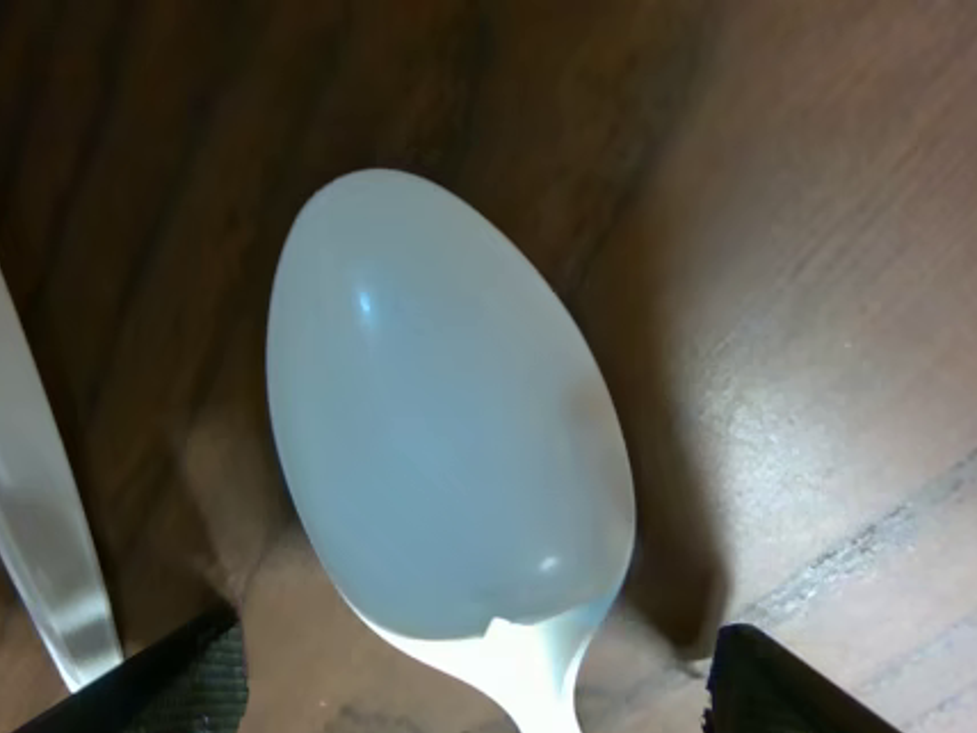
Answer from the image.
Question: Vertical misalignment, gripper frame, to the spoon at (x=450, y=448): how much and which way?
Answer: 33 millimetres up

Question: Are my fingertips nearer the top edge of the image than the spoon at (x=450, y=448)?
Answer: no

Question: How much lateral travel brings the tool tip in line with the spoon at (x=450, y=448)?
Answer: 2 millimetres to the left

